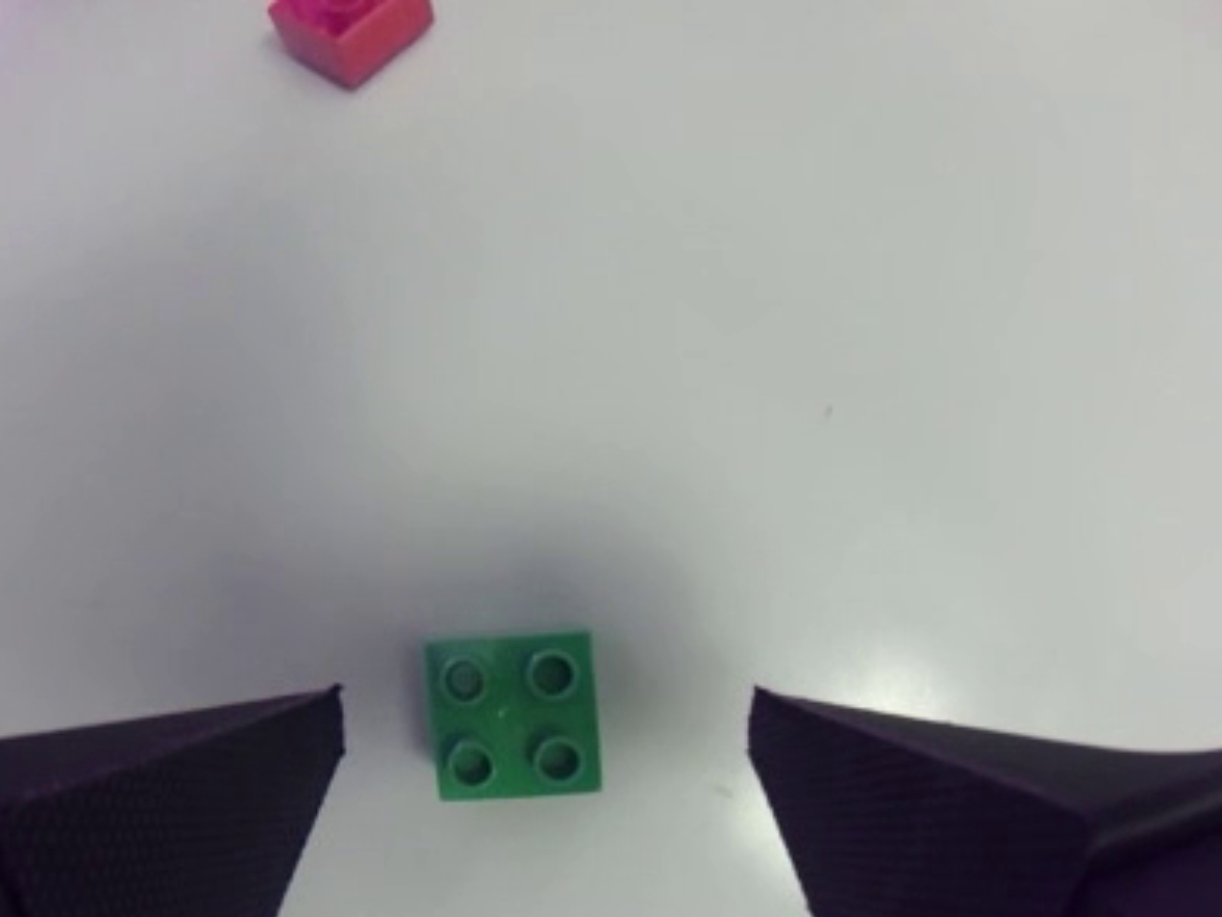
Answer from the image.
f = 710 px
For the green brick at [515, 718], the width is 3.2 cm.
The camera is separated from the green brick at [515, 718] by 13.1 cm.
